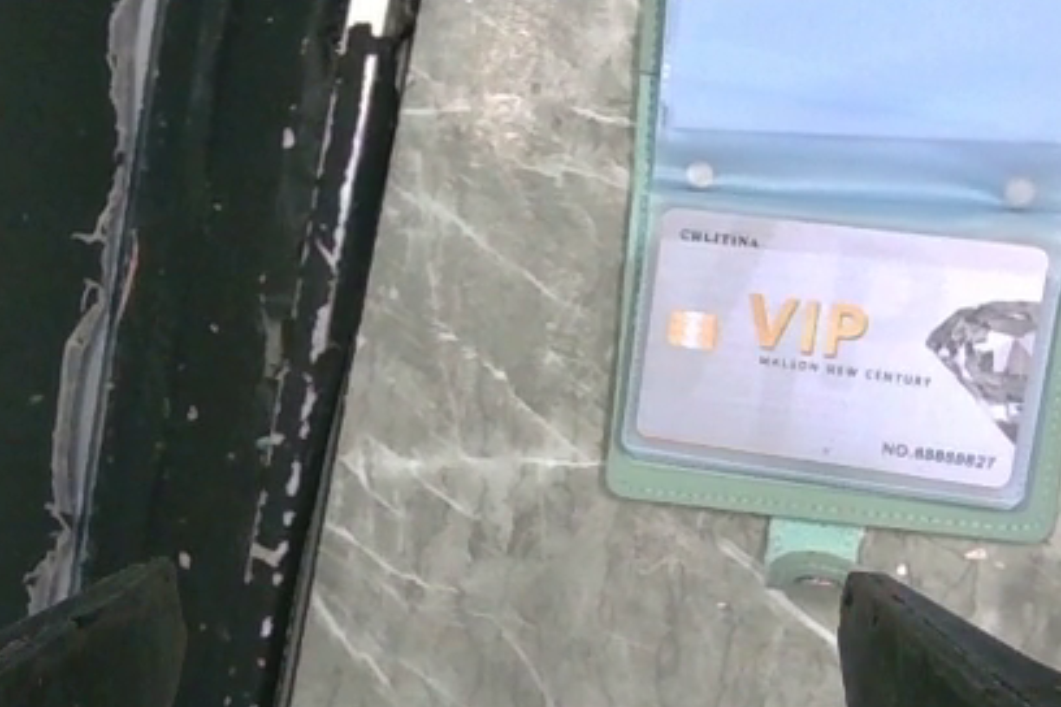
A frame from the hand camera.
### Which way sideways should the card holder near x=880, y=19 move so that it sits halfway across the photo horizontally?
left

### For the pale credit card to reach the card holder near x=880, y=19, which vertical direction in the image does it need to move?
up

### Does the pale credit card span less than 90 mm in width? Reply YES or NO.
YES

